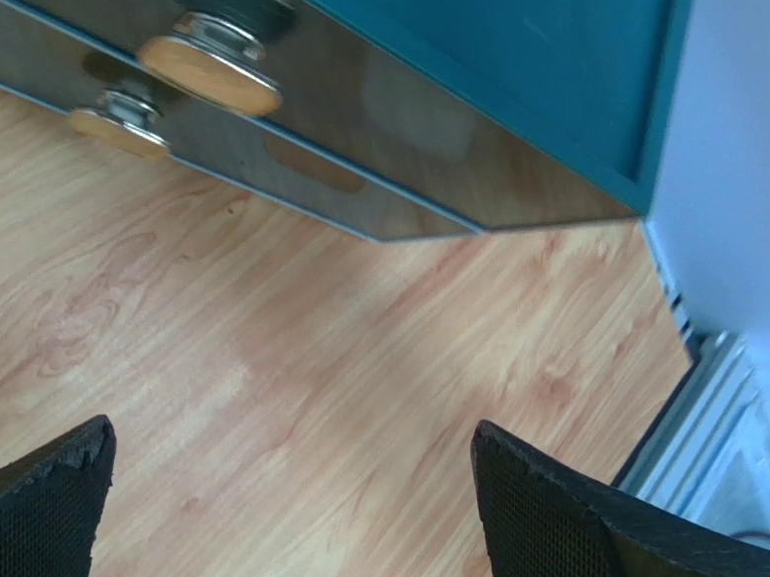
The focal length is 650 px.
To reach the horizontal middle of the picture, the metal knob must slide right.
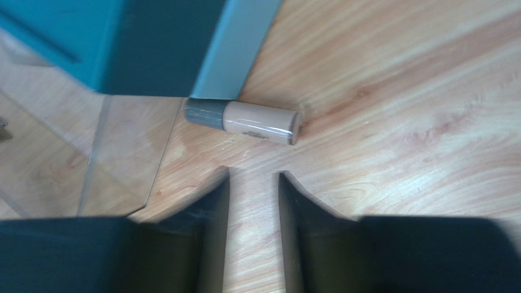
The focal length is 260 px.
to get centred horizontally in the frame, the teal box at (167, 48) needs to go right.
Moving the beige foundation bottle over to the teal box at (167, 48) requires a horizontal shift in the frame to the left.
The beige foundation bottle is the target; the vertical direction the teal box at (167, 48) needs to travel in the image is down.
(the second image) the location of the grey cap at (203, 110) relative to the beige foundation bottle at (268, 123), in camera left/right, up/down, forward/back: 6 centimetres to the left, 1 centimetre up and 2 centimetres forward
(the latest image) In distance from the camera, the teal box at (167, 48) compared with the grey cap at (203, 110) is closer.
